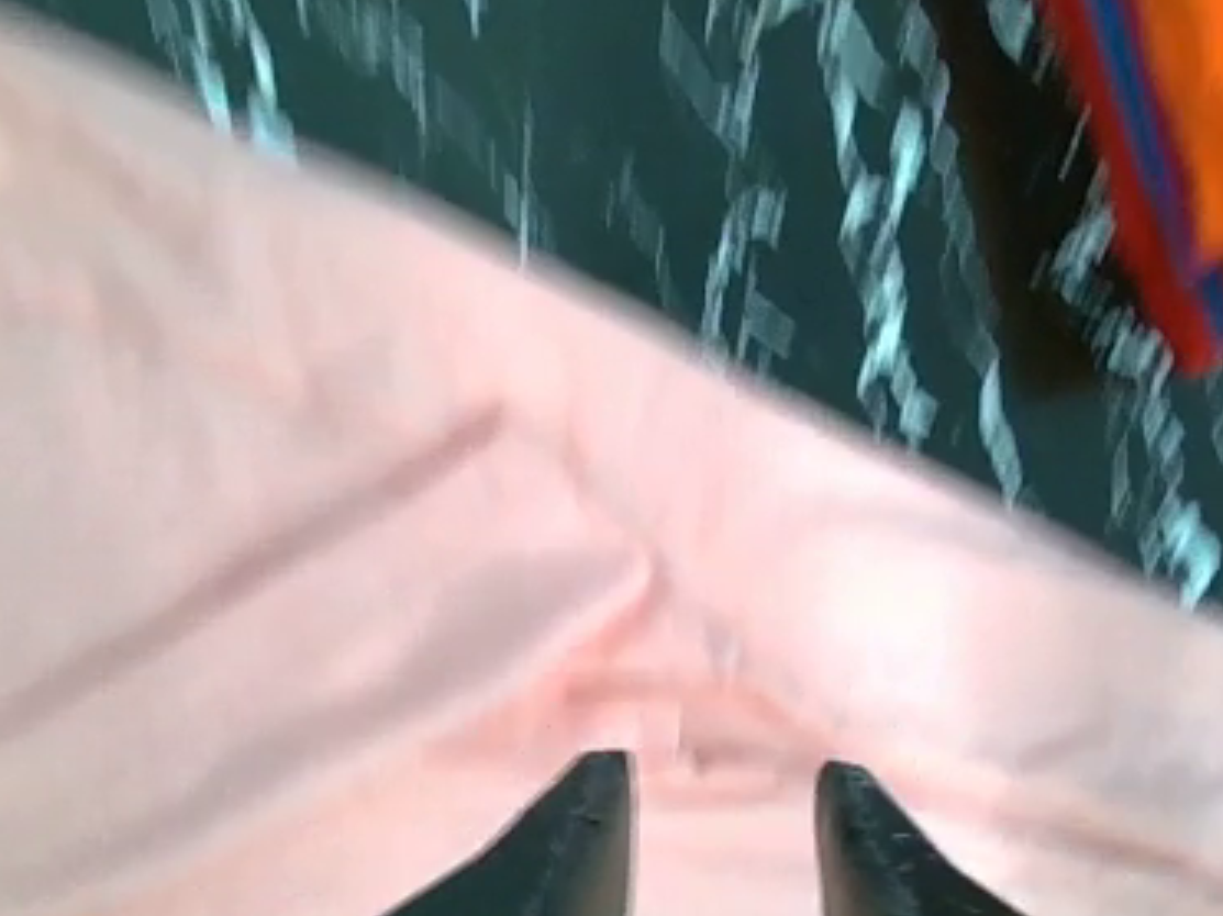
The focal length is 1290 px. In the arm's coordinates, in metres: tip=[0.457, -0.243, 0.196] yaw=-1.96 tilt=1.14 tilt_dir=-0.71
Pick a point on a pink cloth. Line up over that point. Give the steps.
Pink cloth: pixel (182, 532)
Going straight down, the gripper lands at: (280, 822)
Offset right in the picture ≈ -0.027 m
Offset up in the picture ≈ 0.064 m
Picture right, in the arm's axes = (cos(yaw), sin(yaw)) = (cos(-1.96), sin(-1.96)) = (-0.379, -0.925)
Picture up, in the arm's axes = (-sin(yaw), cos(yaw)) = (0.925, -0.379)
Move = offset right × picture right + offset up × picture up = -0.027 × (-0.379, -0.925) + 0.064 × (0.925, -0.379) = (0.069, 0.001) m
New position = tip + move = (0.457, -0.243) + (0.069, 0.001) = (0.526, -0.242) m
Length of the move = √(0.069² + 0.001²) = 0.069 m
Lined up to begin with (within 0.02 m)? 0.069 ≥ 0.02, so no
